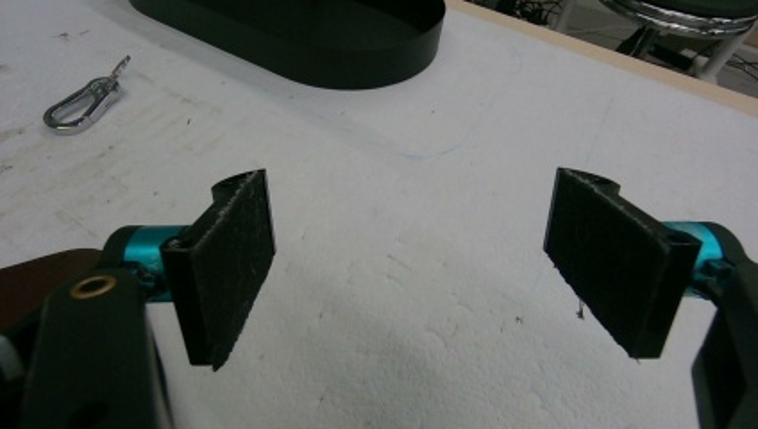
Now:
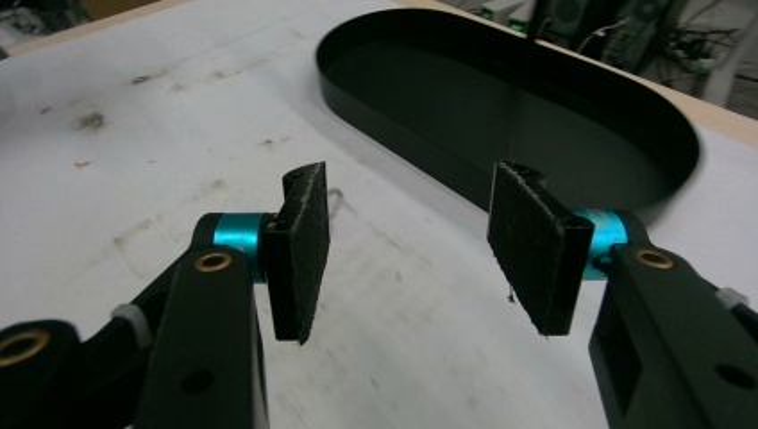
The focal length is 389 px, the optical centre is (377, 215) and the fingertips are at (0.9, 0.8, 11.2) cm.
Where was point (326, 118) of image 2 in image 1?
[132, 16]
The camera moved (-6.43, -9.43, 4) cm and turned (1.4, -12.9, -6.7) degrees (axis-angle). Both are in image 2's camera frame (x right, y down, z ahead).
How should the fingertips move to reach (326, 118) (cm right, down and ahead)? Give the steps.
Same point in image 1: (132, 16)
Lens distortion: small
With the camera's turn undone = (132, 16) rotated by (-1.4, 12.9, 6.7) degrees = (263, 27)
Shift in y = 27 - 118 = -91 px
Pixels from centre = 27 - 215 = -188 px
Depth = (focal length * move down - pixels from centre * move ahead) / shift = (389 * (-9.43) - (-188) * 4) / (-91) = (-3668.27 - (-752)) / (-91) = -2916.27 / (-91) = 32.0 cm
Right of the camera = (x - centre x) * depth / focal length = (326 - 377) * 32.0 / 389 = -4.2 cm
Down from the camera = (y - centre y) * depth / focal length = (118 - 215) * 32.0 / 389 = -8.0 cm
From the fingertips = (right, down, depth) - fingertips = (-4.2, -8.0, 32.0) - (0.9, 0.8, 11.2) = (-5.1, -8.8, 20.8) cm
Is that point where the fingertips would close? no
